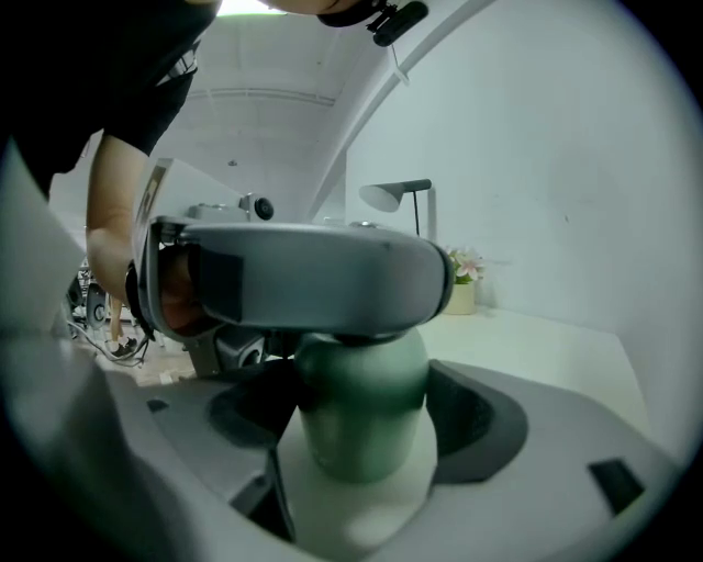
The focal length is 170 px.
From where the picture was taken, the green metal bottle at (x=363, y=423) is about 6.0 centimeters away.
The 3D distance between point (x=328, y=181) and the green metal bottle at (x=363, y=423) comes to 278.5 centimeters.
Relative to the camera, point (x=328, y=181) is deeper than point (x=363, y=170) by 111.0 centimeters.
Seen from the camera, point (x=249, y=257) lies at a depth of 4.4 centimeters.
